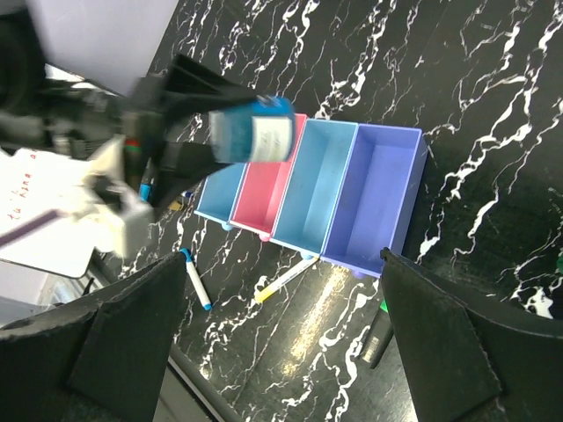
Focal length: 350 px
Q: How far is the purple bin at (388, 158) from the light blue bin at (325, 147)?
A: About 0.09 meters.
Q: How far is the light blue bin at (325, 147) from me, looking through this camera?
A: About 0.50 meters.
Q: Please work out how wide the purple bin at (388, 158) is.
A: About 0.09 meters.
